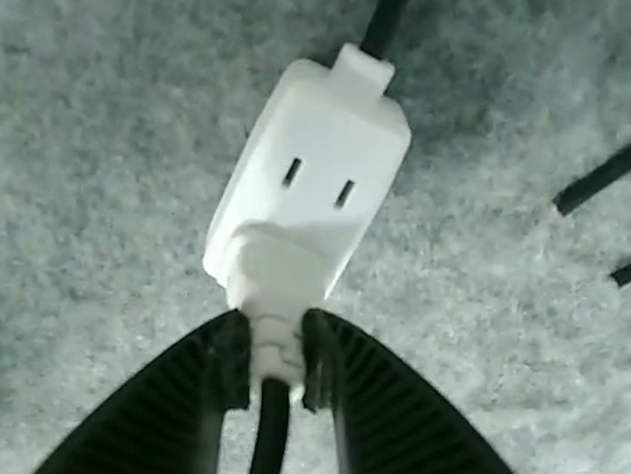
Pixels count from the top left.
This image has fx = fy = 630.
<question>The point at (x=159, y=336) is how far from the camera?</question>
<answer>about 14.7 cm</answer>
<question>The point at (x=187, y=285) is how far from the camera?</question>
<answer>about 13.9 cm</answer>
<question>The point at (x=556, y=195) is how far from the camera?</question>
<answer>about 12.3 cm</answer>
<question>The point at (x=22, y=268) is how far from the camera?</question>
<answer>about 13.8 cm</answer>
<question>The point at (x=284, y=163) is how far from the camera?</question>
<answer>about 12.1 cm</answer>
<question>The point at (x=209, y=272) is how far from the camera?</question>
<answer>about 13.6 cm</answer>
